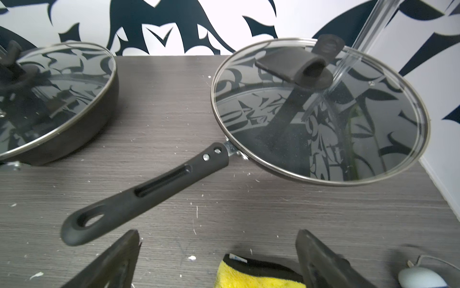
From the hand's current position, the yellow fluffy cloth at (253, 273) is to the right.
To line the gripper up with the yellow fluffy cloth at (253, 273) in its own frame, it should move 0.035m to the right and 0.116m down.
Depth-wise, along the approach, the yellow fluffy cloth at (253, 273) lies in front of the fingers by 0.041m.
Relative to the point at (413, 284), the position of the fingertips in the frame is higher.
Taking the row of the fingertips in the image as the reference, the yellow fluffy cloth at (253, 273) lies below it.
